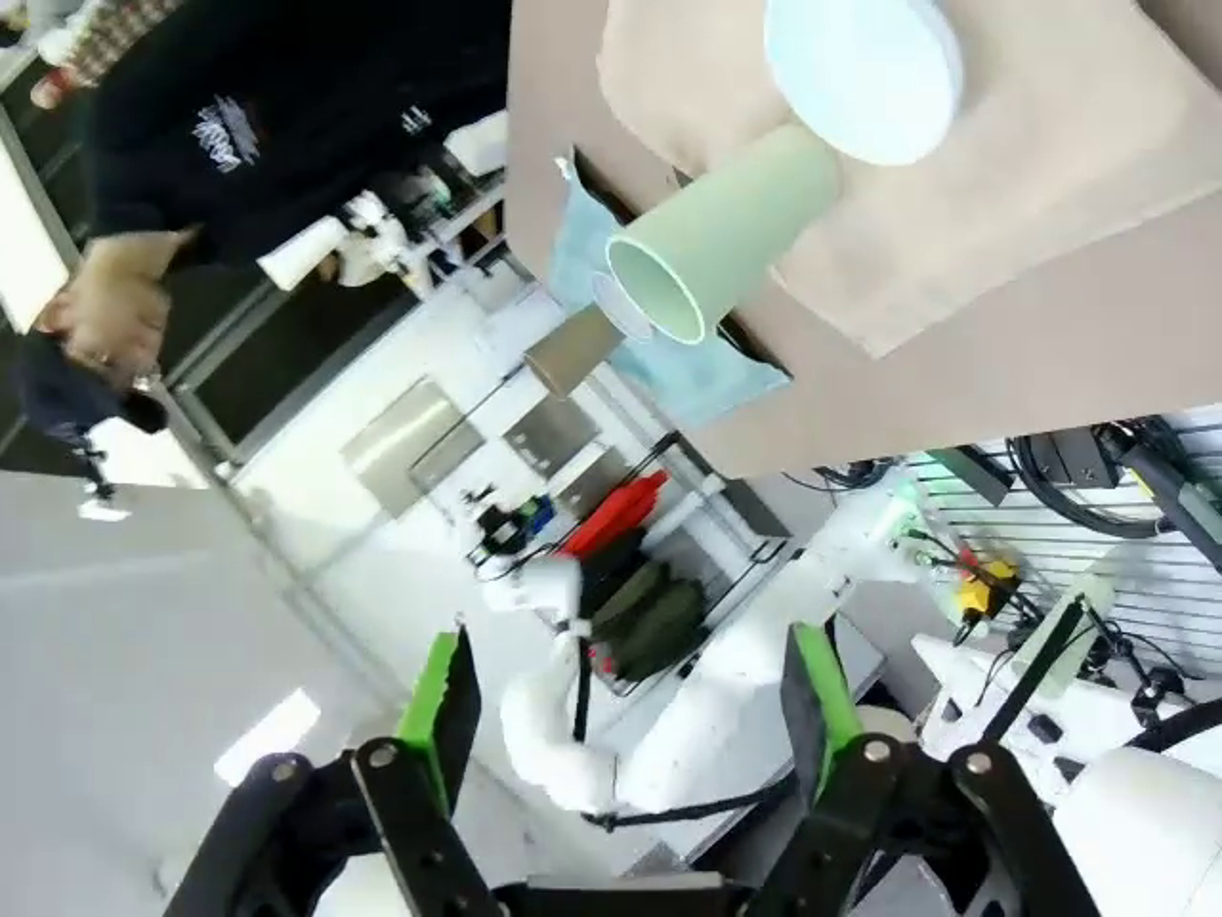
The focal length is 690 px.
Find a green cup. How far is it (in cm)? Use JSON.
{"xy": [697, 253], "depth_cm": 38.8}
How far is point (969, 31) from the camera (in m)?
0.265
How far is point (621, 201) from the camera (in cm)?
72.6
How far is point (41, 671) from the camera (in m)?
1.537
